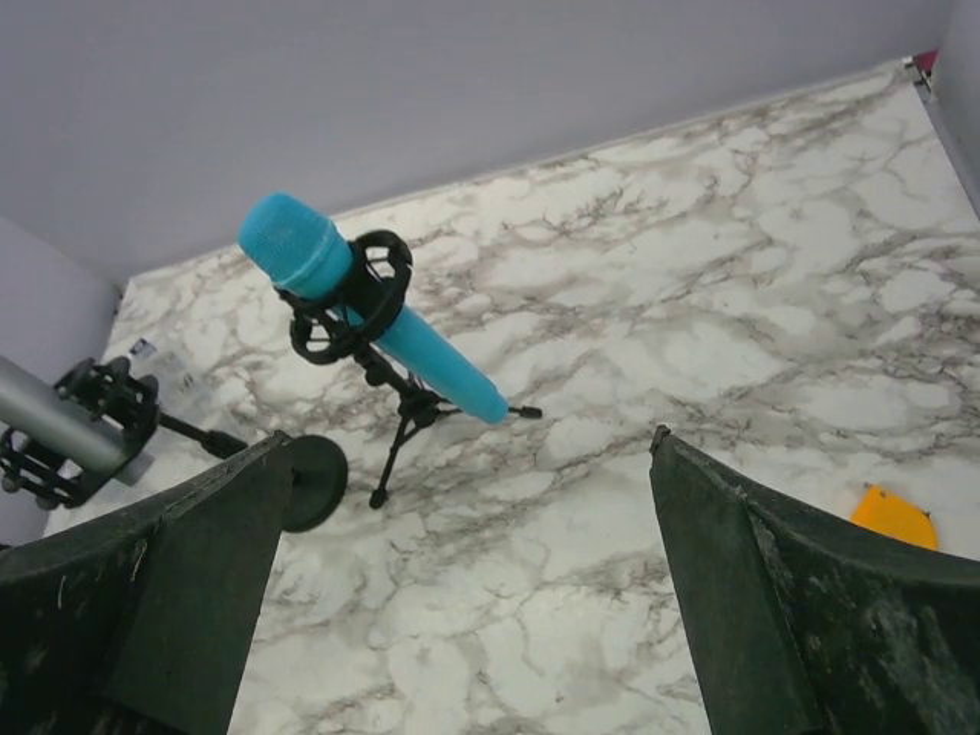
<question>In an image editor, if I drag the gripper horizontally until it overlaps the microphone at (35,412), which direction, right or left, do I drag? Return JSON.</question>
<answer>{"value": "left"}</answer>
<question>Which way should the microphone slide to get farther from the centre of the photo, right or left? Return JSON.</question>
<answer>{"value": "left"}</answer>
